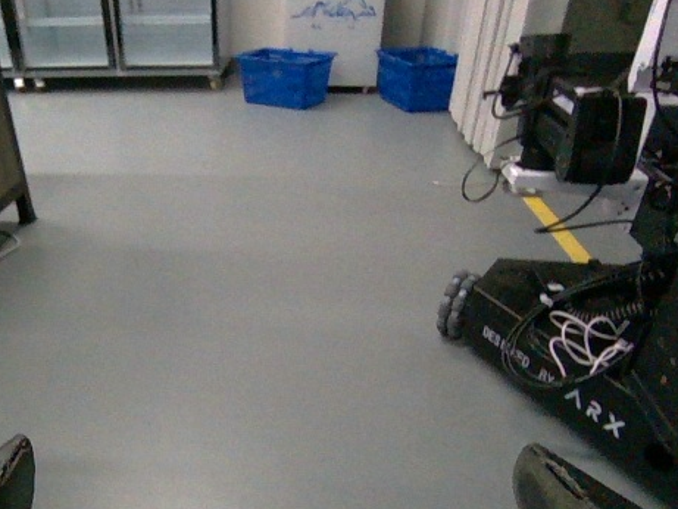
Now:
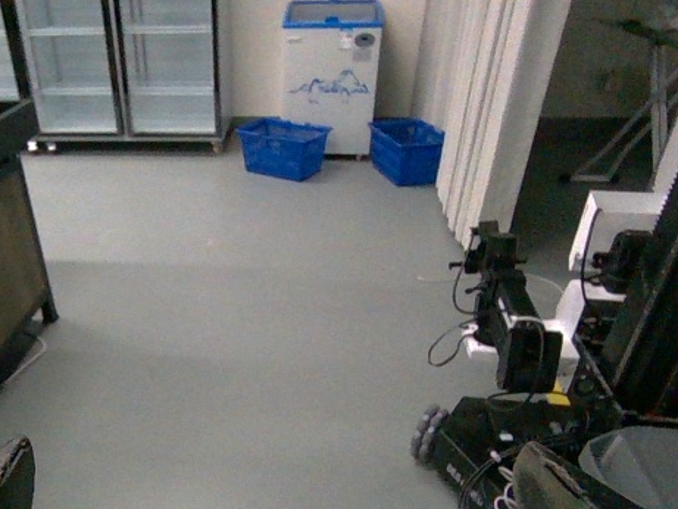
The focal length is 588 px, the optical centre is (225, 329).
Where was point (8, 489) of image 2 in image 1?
on the gripper
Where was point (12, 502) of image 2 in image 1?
on the gripper
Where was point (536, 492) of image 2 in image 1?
on the gripper
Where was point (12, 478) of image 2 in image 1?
on the gripper
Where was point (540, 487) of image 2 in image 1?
on the gripper
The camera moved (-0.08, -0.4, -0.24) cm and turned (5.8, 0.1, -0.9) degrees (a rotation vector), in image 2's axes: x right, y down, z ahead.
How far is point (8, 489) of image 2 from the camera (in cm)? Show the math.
In image 1: it moves with the camera, so can't triangulate
Estimated depth ≈ 8.8 cm
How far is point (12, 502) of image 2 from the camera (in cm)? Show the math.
In image 1: it moves with the camera, so can't triangulate
Estimated depth ≈ 9.0 cm
